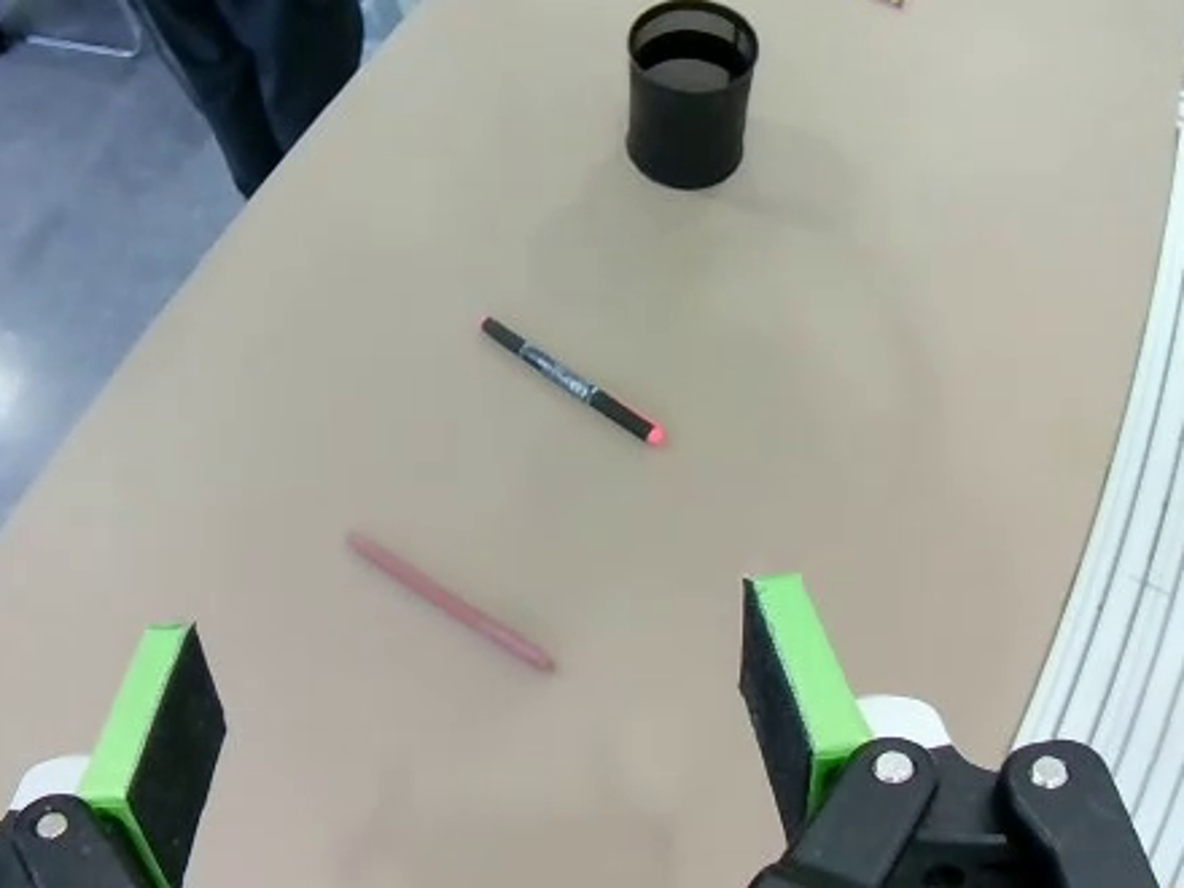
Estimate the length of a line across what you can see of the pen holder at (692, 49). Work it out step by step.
Physical span: about 7.4 cm
Edge pixels: (631, 94), (749, 94)
Span in pixels = 749 - 631 = 118 px
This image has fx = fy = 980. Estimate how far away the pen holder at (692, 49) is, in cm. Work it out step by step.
Depth = focal length * physical span / span in pixels = 980 * 7.4 / 118 = 61.5 cm
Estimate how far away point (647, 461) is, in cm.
56.4
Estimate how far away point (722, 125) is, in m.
0.592
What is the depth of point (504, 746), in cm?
50.1
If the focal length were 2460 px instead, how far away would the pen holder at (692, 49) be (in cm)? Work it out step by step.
Depth = focal length * physical span / span in pixels = 2460 * 7.4 / 118 = 154.3 cm
